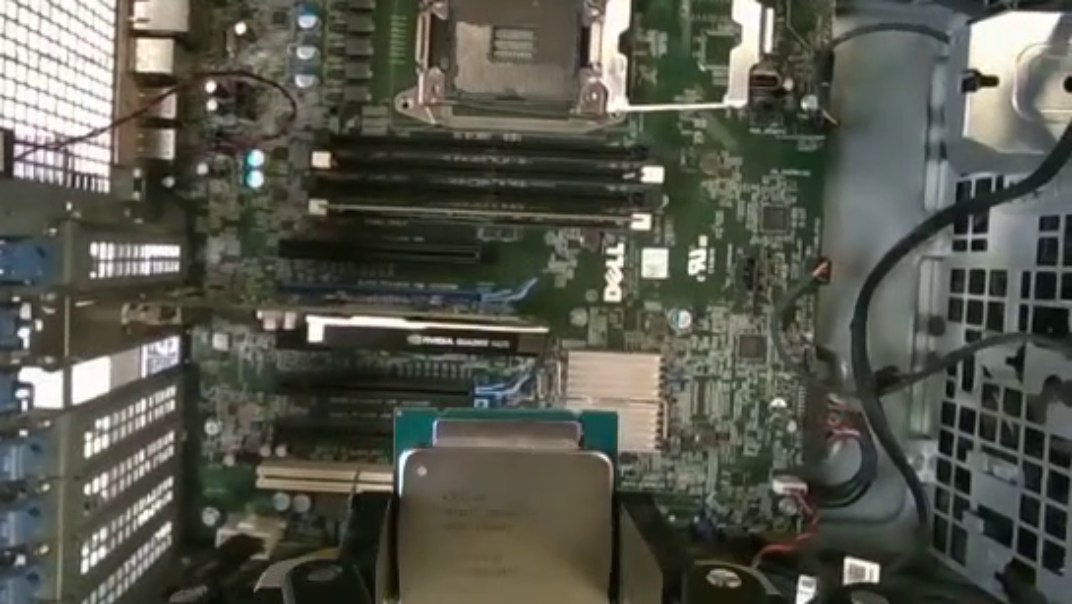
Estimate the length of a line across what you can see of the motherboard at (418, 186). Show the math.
Actual size: about 29.1 cm
Edges: (178, 186), (821, 186)
Size in the image = 821 - 178 = 643 px
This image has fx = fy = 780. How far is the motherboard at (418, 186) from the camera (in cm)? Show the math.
Depth = focal length * actual size / size in the image = 780 * 29.1 / 643 = 35.3 cm
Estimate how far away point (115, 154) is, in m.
0.316
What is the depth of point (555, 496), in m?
0.155
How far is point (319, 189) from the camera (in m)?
0.338
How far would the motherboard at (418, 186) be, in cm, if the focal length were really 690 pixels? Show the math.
Depth = focal length * actual size / size in the image = 690 * 29.1 / 643 = 31.2 cm
